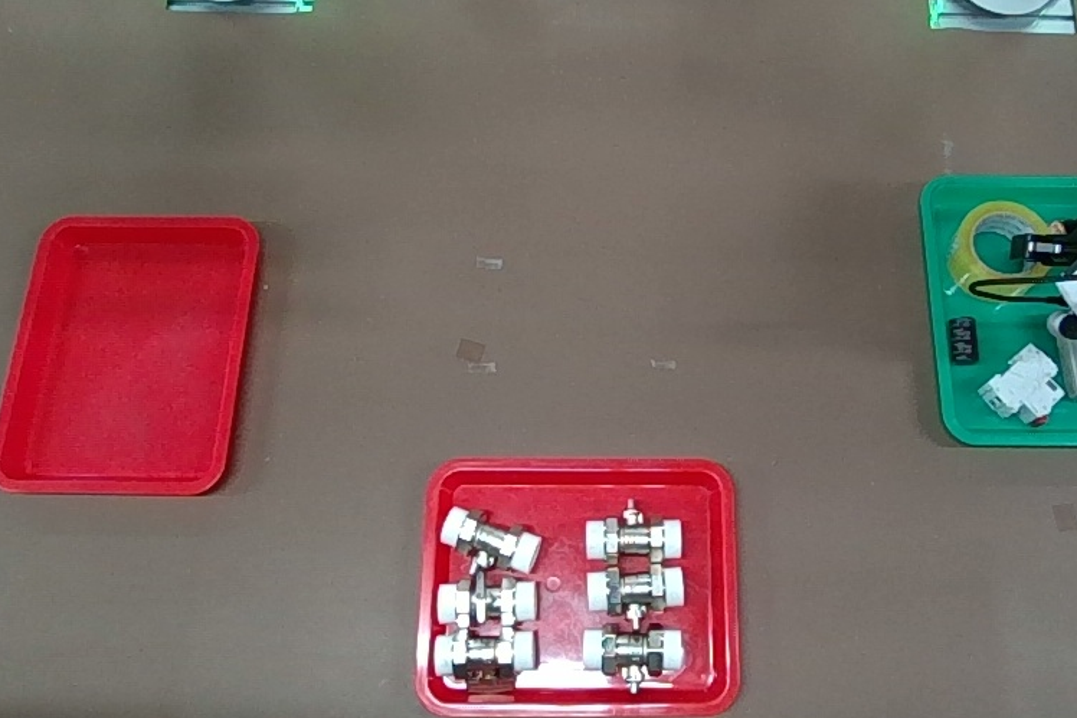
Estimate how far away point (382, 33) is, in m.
1.257
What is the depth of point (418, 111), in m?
1.214
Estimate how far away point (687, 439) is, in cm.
107.9
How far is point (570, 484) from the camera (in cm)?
105.4
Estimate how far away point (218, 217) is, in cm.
114.4
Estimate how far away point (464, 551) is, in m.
1.002
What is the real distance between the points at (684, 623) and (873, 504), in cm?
25.0
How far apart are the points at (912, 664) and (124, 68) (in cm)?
121.6
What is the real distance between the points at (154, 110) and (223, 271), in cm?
26.0
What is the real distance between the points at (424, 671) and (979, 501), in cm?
63.1
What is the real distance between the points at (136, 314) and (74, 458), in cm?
17.9
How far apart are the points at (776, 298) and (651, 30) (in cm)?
40.2
